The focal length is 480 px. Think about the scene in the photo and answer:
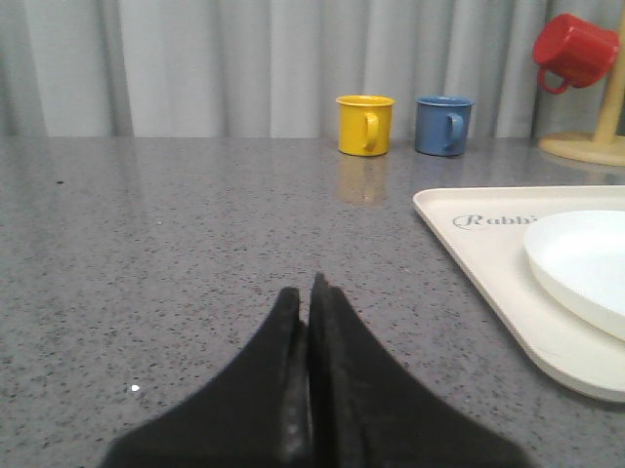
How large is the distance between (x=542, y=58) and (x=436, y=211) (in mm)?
310

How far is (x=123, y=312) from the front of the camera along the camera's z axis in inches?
11.13

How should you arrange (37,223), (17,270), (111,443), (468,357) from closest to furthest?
(111,443) < (468,357) < (17,270) < (37,223)

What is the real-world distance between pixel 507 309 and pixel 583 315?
0.129 feet

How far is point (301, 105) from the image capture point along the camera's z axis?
2.289 ft

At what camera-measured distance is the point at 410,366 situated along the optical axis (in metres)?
0.241

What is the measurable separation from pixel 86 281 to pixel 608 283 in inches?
13.39

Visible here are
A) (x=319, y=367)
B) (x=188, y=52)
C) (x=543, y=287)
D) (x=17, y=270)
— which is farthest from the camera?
(x=188, y=52)

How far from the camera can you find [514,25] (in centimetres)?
68.2

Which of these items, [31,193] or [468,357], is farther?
[31,193]

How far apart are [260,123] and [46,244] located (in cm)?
39.9

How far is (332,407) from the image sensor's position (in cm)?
7.6

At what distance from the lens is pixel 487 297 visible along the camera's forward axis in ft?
0.945

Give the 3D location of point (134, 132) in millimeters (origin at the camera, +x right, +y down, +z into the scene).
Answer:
(-259, -116, 697)

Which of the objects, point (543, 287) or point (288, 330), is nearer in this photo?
point (288, 330)

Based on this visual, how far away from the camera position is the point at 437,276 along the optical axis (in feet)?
1.074

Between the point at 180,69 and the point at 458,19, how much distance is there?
392mm

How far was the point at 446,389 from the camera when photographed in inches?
8.90

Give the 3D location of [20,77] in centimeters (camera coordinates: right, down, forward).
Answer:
(-40.7, -18.8, 67.2)

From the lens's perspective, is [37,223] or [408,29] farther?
[408,29]

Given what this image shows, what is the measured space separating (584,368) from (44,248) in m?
0.360

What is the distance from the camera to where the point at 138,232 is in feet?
1.274

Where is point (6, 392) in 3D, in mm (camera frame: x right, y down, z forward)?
(-141, 83, 221)
